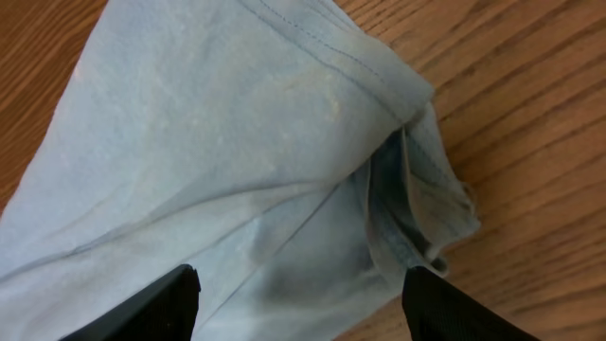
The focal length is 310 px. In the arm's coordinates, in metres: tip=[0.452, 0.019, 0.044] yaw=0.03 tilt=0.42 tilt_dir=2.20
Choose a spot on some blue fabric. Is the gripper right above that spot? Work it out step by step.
Blue fabric: at (240, 157)
Spot straight below the gripper: (326, 235)
Gap right in the image ≈ -0.043 m
Gap up in the image ≈ 0.035 m
Image right, in the arm's axes = (cos(yaw), sin(yaw)) = (cos(0.03), sin(0.03)) = (1.000, 0.030)
Image up, in the arm's axes = (-sin(yaw), cos(yaw)) = (-0.030, 1.000)
Move = gap right · image right + gap up · image up = -0.043 · (1.000, 0.030) + 0.035 · (-0.030, 1.000) = (-0.044, 0.034) m
Target = tip + move = (0.452, 0.019) + (-0.044, 0.034) = (0.408, 0.053) m
Distance to move = √((-0.044)² + 0.034²) = 0.056 m
Lined up (within 0.02 m)? 0.056 ≥ 0.02, so no
